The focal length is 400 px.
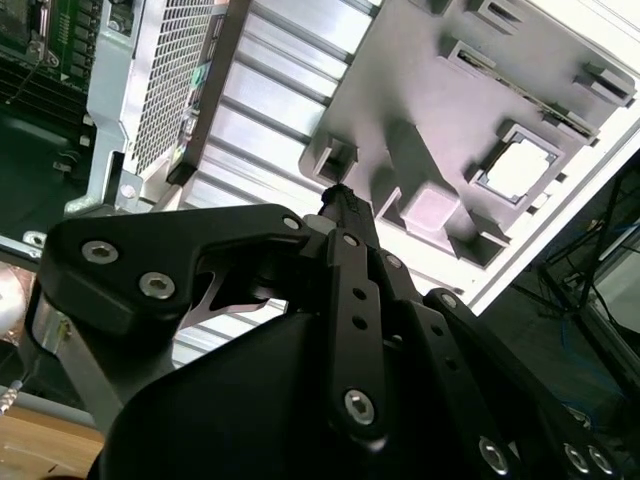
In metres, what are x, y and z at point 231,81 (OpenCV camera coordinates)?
(-0.076, -0.135, 0.343)

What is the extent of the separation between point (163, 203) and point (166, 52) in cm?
12.4

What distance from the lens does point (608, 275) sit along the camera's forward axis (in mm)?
1277

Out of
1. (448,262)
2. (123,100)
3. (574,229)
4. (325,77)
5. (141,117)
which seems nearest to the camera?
(123,100)

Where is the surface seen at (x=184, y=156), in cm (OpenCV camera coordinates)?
(-12.2, -7.3, 36.1)

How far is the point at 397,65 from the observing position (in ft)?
1.067

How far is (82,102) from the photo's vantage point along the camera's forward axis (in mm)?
335

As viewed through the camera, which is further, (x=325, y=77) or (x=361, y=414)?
(x=325, y=77)

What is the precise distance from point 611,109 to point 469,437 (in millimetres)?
380

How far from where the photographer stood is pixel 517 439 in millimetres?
89

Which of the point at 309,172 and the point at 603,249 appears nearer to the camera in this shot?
the point at 309,172

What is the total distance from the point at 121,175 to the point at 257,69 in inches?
6.62

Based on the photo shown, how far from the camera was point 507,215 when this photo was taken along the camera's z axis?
394mm

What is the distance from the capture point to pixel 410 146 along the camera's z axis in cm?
31.0

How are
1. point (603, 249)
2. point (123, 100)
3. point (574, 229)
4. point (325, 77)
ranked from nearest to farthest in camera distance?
point (123, 100)
point (325, 77)
point (603, 249)
point (574, 229)

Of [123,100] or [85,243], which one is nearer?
[85,243]

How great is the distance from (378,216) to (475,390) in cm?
27.9

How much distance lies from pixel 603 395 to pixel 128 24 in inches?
90.24

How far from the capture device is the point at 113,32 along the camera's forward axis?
0.564 ft

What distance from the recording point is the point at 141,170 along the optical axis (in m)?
0.259

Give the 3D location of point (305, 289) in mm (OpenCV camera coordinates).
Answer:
(-4, 15, 114)

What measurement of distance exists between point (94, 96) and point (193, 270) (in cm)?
14.9

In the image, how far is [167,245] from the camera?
0.086 m
